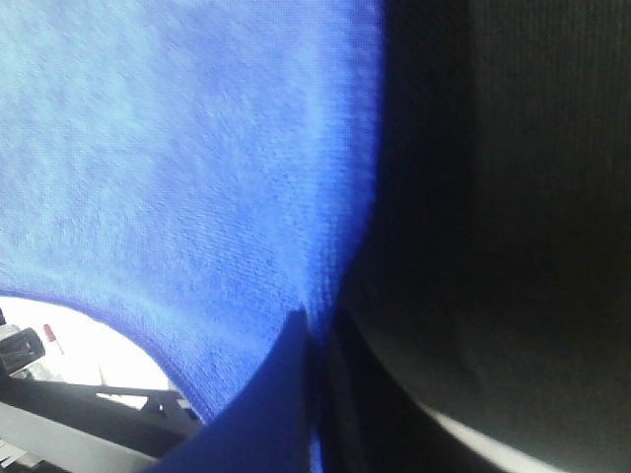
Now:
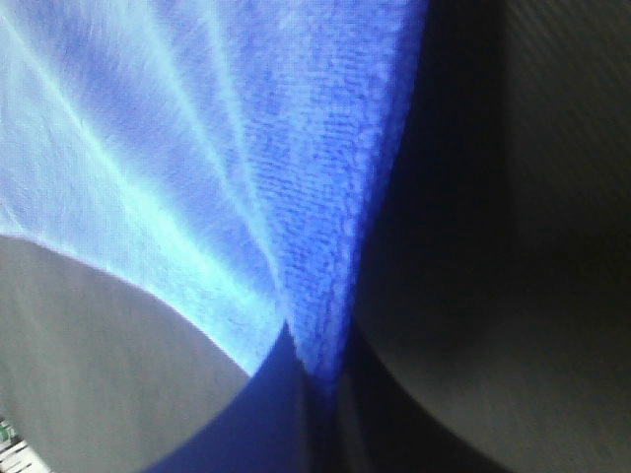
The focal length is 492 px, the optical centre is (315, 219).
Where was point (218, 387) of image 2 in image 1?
out of view
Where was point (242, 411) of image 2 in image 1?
on the gripper
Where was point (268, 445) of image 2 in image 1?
on the gripper
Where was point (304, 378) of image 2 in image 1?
on the gripper
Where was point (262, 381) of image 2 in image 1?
on the gripper
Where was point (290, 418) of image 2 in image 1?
on the gripper
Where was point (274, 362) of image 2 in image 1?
on the gripper
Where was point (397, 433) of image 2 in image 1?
on the gripper
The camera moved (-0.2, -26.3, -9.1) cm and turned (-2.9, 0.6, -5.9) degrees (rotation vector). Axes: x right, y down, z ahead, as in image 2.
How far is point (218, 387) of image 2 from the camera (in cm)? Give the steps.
Same point in image 1: out of view, so can't triangulate
Depth ~ 19.6 cm
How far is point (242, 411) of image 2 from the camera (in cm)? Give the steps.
Same point in image 1: it moves with the camera, so can't triangulate
Depth ~ 7.5 cm
